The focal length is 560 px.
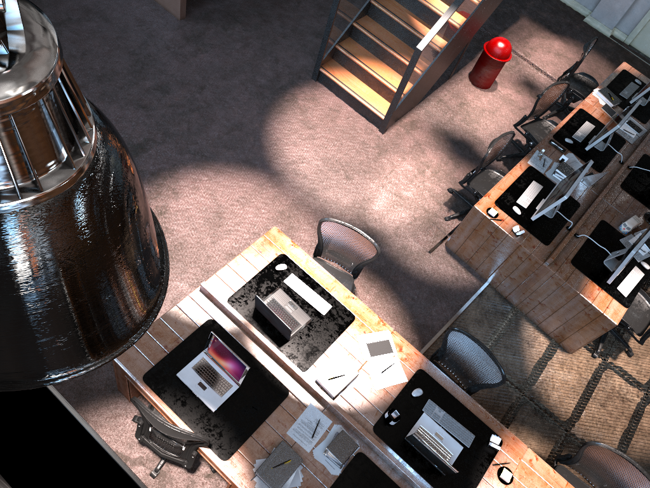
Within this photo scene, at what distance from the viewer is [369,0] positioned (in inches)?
273

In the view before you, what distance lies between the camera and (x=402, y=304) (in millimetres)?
5729

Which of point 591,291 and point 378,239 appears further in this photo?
point 378,239

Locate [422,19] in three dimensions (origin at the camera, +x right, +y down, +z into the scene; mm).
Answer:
(1204, -2773, 6957)

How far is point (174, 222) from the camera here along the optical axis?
5.59 m

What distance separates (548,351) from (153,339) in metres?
3.99

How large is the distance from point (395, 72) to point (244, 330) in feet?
13.6

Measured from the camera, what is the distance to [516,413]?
5.38 metres

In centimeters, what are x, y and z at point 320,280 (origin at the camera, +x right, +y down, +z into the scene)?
(-4, 31, 478)

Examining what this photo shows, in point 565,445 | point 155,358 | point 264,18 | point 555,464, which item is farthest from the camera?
point 264,18

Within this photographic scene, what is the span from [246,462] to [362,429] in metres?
0.85

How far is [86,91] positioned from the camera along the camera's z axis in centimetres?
622

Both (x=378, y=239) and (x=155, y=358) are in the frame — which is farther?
(x=378, y=239)

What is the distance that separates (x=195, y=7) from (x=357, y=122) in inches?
106

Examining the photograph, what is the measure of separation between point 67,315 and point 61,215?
0.55ft

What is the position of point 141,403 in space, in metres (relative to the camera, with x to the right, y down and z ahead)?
(-1.17, 1.02, 3.60)

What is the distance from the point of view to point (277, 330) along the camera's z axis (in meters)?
4.43

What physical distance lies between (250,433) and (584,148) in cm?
507

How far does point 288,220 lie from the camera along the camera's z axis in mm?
5947

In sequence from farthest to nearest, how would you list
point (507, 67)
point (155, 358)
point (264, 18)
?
point (507, 67)
point (264, 18)
point (155, 358)

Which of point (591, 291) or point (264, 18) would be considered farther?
point (264, 18)

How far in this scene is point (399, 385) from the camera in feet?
14.5

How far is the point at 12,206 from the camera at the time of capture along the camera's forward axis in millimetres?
655
